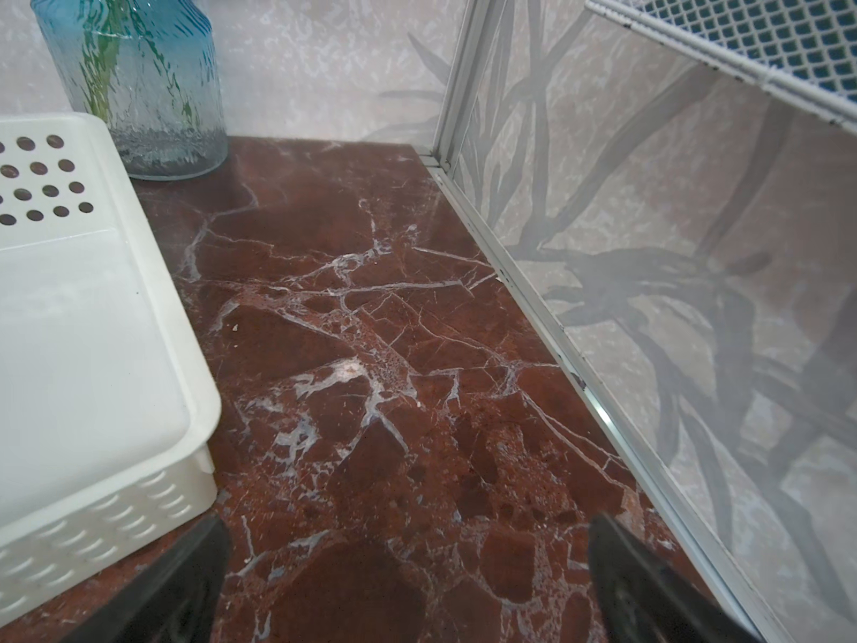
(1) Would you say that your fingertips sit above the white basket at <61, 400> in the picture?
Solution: no
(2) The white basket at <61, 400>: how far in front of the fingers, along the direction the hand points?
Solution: 9.9 centimeters
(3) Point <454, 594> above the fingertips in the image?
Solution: no
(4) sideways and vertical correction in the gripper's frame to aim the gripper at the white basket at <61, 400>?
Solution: 19.4 centimeters to the left; 3.8 centimeters down
